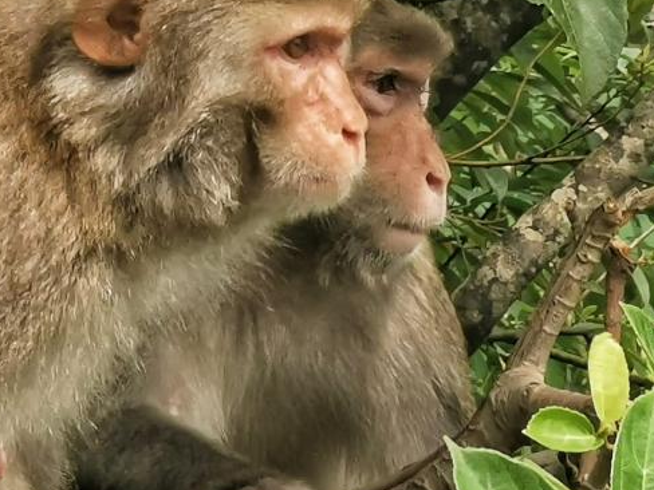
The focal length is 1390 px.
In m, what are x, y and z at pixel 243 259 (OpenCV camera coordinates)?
(-0.14, 0.02, 2.38)

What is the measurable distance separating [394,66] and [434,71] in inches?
7.3

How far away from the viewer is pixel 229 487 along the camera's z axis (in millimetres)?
2396

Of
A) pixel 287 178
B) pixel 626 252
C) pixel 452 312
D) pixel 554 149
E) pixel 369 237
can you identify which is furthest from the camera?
pixel 554 149

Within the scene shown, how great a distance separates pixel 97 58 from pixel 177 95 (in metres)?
0.12

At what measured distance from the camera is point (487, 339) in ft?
10.7

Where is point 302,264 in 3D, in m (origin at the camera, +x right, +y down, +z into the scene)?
(-0.05, 0.04, 2.62)

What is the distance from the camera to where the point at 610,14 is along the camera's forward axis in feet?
6.77

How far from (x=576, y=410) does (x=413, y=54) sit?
1.20m

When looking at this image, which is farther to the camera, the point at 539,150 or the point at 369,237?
the point at 539,150

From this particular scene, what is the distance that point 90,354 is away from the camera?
6.80 ft

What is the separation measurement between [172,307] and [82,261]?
0.38 metres

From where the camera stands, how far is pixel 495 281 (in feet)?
9.58

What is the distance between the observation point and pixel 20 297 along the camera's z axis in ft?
6.15

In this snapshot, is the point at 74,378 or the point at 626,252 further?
the point at 74,378

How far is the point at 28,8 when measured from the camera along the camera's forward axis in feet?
6.76

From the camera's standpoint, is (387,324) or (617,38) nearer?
(617,38)

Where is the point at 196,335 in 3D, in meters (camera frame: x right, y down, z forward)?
(-0.25, 0.17, 2.66)

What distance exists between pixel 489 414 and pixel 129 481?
1104 millimetres

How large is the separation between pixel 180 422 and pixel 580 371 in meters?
1.22

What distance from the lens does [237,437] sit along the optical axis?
278 cm

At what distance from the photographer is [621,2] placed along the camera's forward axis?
6.81 feet

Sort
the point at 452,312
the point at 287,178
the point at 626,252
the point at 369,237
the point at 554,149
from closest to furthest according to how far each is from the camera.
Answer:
the point at 626,252, the point at 287,178, the point at 369,237, the point at 452,312, the point at 554,149
